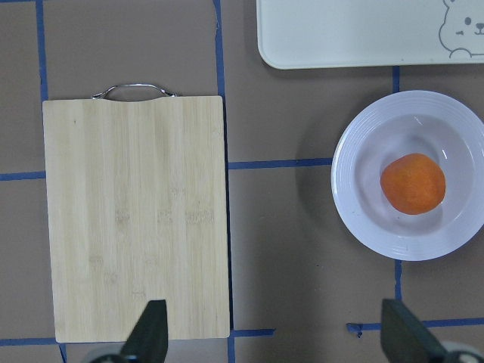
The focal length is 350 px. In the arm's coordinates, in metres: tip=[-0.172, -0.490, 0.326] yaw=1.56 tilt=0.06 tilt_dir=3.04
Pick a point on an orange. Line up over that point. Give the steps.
Orange: pixel (412, 181)
Where the gripper would land: (252, 212)
Error right in the image ≈ 0.192 m
Error up in the image ≈ 0.045 m
Image right, in the arm's axes = (cos(yaw), sin(yaw)) = (cos(1.56), sin(1.56)) = (0.011, 1.000)
Image up, in the arm's axes = (-sin(yaw), cos(yaw)) = (-1.000, 0.011)
Move = error right × image right + error up × image up = 0.192 × (0.011, 1.000) + 0.045 × (-1.000, 0.011) = (-0.043, 0.192) m
New position = tip + move = (-0.172, -0.490) + (-0.043, 0.192) = (-0.215, -0.298) m
Length of the move = √((-0.043)² + 0.192²) = 0.197 m
Lined up before the move (within 0.02 m)? 0.197 ≥ 0.02, so no
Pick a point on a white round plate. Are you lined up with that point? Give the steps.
White round plate: pixel (427, 122)
Where the gripper would land: (252, 212)
Error right in the image ≈ 0.233 m
Error up in the image ≈ 0.122 m
Image right, in the arm's axes = (cos(yaw), sin(yaw)) = (cos(1.56), sin(1.56)) = (0.011, 1.000)
Image up, in the arm's axes = (-sin(yaw), cos(yaw)) = (-1.000, 0.011)
Move = error right × image right + error up × image up = 0.233 × (0.011, 1.000) + 0.122 × (-1.000, 0.011) = (-0.119, 0.234) m
New position = tip + move = (-0.172, -0.490) + (-0.119, 0.234) = (-0.291, -0.256) m
Length of the move = √((-0.119)² + 0.234²) = 0.263 m
Lined up (within 0.02 m)? 0.263 ≥ 0.02, so no
